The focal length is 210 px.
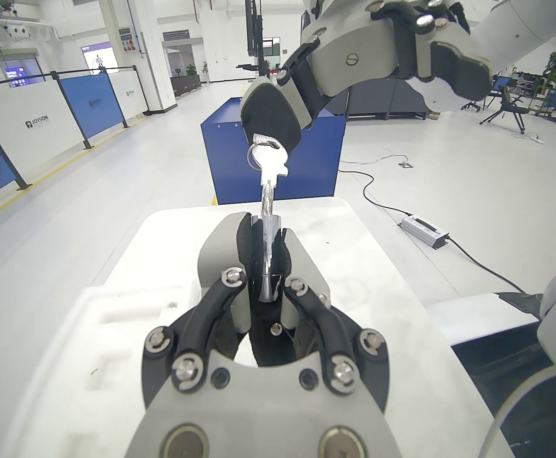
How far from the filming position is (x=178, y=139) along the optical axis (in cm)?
348.3

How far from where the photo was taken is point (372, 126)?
3.566 metres

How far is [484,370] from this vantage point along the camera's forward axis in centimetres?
51.2

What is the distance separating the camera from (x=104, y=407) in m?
0.226

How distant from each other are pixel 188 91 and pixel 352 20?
24.912ft

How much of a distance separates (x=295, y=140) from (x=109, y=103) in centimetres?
544.4

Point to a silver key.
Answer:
(272, 167)

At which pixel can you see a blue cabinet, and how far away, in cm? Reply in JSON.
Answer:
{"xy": [313, 173], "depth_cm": 65.7}

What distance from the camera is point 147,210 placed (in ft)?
5.878

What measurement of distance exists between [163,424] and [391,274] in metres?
0.447

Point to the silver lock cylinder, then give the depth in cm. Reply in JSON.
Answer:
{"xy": [266, 260], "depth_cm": 11.0}

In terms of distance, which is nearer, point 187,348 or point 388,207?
point 187,348

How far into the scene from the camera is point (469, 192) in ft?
5.905

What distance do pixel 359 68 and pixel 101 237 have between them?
6.272 ft

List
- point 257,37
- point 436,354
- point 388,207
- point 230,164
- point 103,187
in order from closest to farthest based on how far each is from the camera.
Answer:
point 436,354 < point 230,164 < point 388,207 < point 257,37 < point 103,187

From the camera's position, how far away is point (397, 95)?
11.398 ft

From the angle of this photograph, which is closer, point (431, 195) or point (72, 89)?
point (431, 195)

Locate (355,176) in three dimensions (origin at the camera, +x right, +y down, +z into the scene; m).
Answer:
(0.933, -0.586, 2.147)

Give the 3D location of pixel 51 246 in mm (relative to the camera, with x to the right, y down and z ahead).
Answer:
(-1622, 106, 1476)

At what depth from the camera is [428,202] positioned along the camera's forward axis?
67.26 inches
